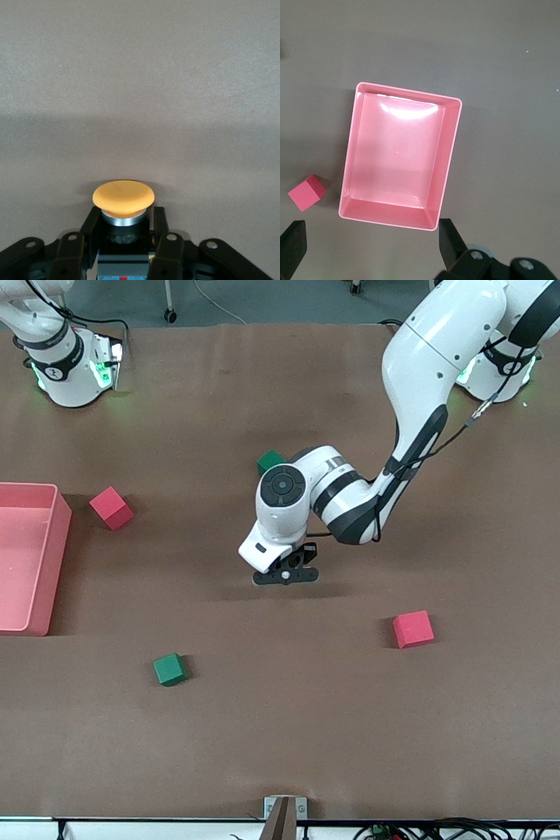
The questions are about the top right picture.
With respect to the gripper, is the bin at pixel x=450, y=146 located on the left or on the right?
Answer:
right
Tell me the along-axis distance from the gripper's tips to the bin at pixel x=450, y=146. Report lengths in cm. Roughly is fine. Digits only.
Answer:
36
